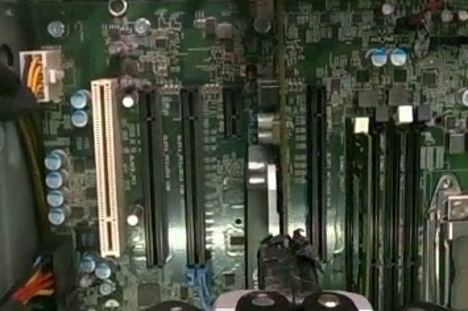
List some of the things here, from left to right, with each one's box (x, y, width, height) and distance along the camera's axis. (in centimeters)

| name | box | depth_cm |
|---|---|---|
| blue capacitor | [44, 149, 23, 22] | 25.0 |
| blue capacitor | [45, 170, 20, 20] | 25.1 |
| blue capacitor | [46, 188, 20, 20] | 25.2 |
| blue capacitor | [47, 207, 20, 18] | 25.2 |
| blue capacitor | [70, 90, 21, 19] | 24.8 |
| blue capacitor | [70, 109, 20, 19] | 24.9 |
| blue capacitor | [79, 254, 19, 20] | 25.7 |
| white expansion slot | [91, 79, 30, 178] | 24.4 |
| blue capacitor | [95, 261, 17, 20] | 25.8 |
| black memory slot | [140, 91, 29, 177] | 25.3 |
| black memory slot | [181, 88, 25, 178] | 25.3 |
| black memory slot | [306, 86, 21, 175] | 25.3 |
| blue capacitor | [368, 49, 21, 18] | 25.1 |
| blue capacitor | [389, 47, 20, 20] | 24.9 |
| black memory slot | [399, 127, 24, 177] | 26.4 |

